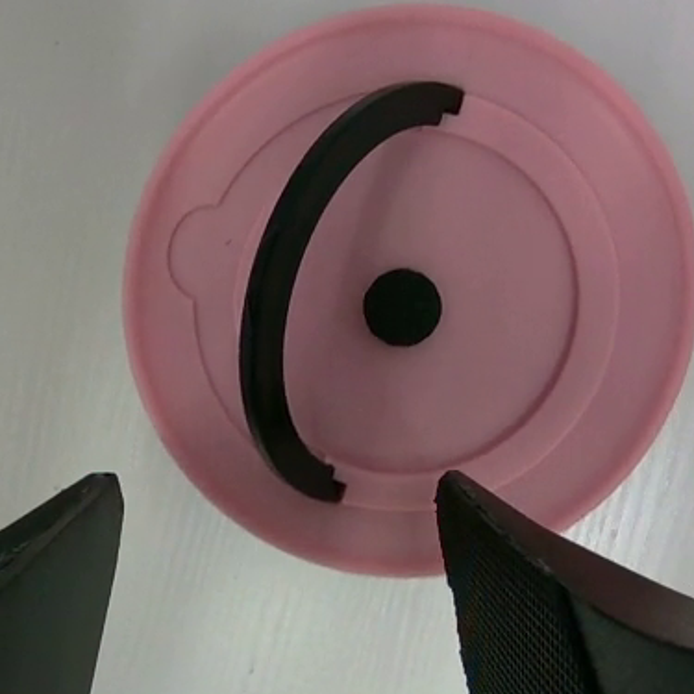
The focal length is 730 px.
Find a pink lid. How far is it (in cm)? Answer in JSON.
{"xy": [520, 363], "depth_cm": 16.3}
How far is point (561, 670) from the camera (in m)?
0.085
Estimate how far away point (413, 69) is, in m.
0.153
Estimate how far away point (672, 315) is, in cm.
15.7
